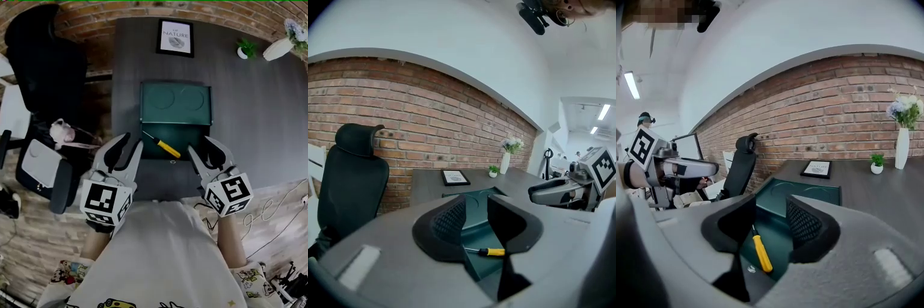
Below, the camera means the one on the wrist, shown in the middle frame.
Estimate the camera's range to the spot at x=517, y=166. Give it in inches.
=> approx. 45.3 in
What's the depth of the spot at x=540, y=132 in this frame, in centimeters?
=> approx. 115.2 cm
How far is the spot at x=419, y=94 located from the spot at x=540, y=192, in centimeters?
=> approx. 71.8 cm
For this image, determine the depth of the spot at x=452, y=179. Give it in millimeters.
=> approx. 539 mm
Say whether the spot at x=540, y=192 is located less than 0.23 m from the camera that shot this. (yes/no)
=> yes
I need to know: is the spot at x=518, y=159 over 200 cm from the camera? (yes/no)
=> no
